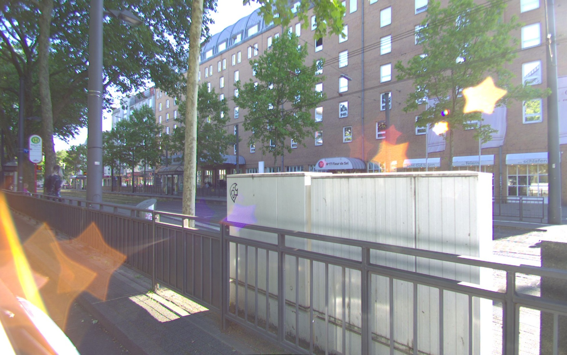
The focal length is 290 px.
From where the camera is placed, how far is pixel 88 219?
5578 mm

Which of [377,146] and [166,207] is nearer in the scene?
[166,207]

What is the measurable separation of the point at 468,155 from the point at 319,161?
43.5ft

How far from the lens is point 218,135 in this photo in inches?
1096

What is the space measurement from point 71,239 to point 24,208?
6.10 metres

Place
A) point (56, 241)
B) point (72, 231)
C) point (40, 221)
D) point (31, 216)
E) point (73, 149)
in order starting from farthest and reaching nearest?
point (73, 149), point (31, 216), point (40, 221), point (56, 241), point (72, 231)

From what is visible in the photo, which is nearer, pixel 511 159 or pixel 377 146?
pixel 511 159

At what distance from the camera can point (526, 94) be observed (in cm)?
1111

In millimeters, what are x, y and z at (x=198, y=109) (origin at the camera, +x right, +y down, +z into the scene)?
(-1190, -962, 4373)

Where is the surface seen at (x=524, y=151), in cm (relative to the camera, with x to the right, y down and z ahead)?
(1835, -178, 2206)

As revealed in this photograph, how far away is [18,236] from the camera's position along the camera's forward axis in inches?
301

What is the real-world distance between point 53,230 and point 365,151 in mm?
27754

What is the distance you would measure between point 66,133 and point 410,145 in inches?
1684

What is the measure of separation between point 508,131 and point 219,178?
38.5m

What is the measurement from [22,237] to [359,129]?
2888cm

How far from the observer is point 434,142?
21.8 m

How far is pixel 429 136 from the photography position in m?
22.1

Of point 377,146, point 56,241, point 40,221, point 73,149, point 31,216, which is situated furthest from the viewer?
point 73,149

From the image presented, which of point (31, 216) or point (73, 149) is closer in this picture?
point (31, 216)

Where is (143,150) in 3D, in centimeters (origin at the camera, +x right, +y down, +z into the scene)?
(-1902, -357, 4117)

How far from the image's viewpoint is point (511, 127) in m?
22.6

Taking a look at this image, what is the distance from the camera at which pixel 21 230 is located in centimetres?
865

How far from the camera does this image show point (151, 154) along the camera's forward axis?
37.0 meters
